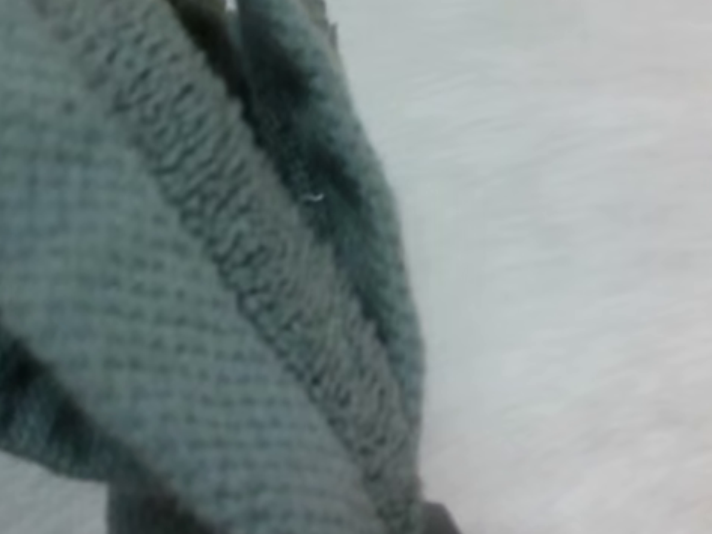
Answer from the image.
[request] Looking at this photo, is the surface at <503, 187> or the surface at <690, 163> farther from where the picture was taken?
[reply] The surface at <690, 163>.
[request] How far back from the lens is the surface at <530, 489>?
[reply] 250 mm.
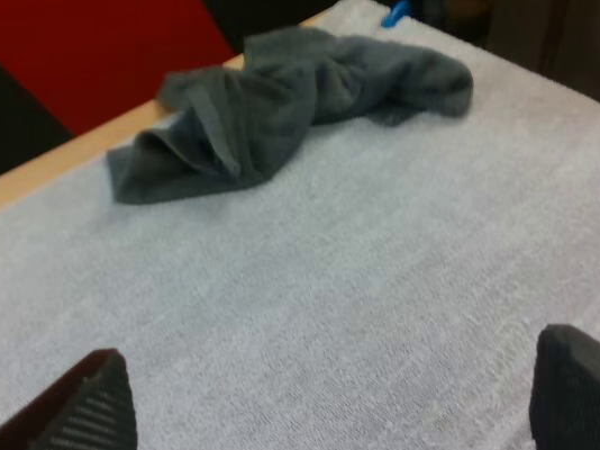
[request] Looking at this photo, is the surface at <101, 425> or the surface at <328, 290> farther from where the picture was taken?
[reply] The surface at <328, 290>.
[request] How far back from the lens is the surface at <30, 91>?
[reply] 902 mm.
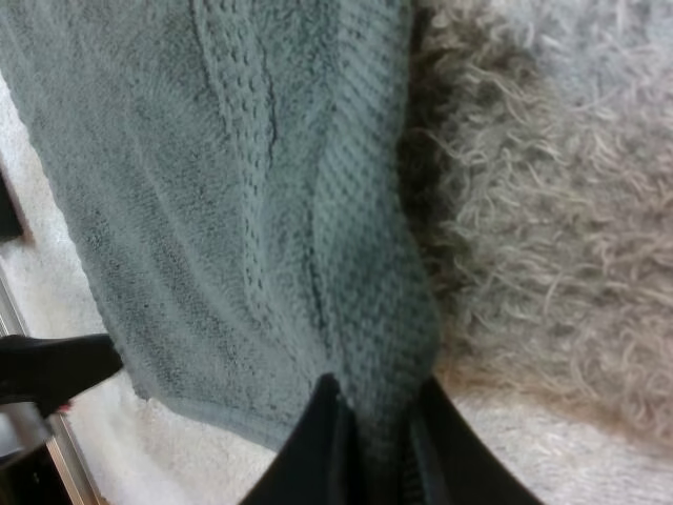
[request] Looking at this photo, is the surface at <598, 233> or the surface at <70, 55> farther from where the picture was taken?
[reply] The surface at <70, 55>.
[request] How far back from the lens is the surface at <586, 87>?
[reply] 99 mm.
